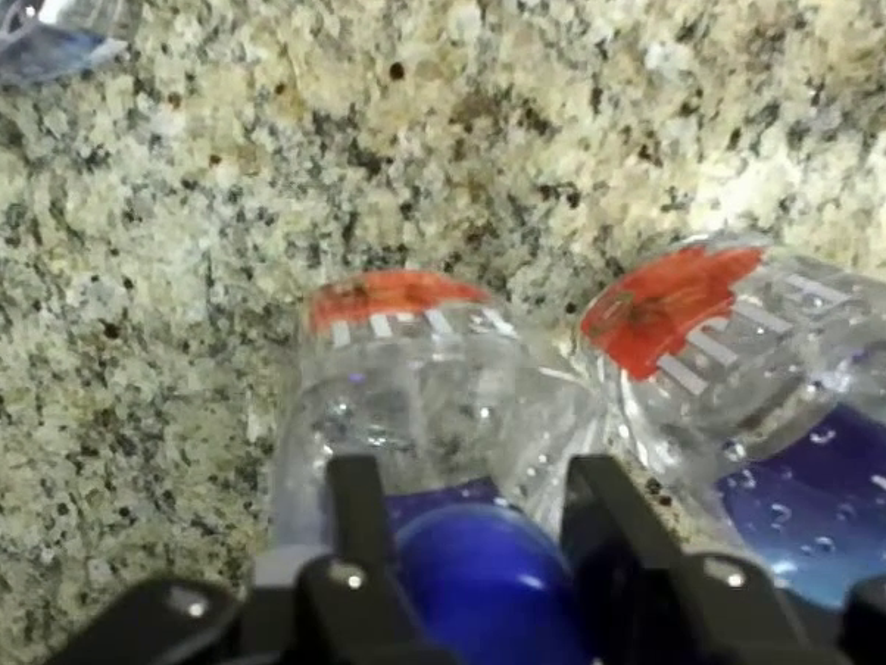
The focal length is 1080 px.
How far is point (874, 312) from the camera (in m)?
0.212
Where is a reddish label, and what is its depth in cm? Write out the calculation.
Location: (668, 296)
Opposite edges: (605, 353), (732, 246)
Span in pixels = sqrt((732 - 605)^2 + (353 - 246)^2) = 166 px
Actual span ≈ 4.4 cm
Depth = focal length * actual span / span in pixels = 1080 * 4.4 / 166 = 28.6 cm
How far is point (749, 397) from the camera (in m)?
0.217
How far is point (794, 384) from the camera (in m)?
0.210
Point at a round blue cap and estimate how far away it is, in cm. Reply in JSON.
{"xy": [486, 578], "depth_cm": 14.6}
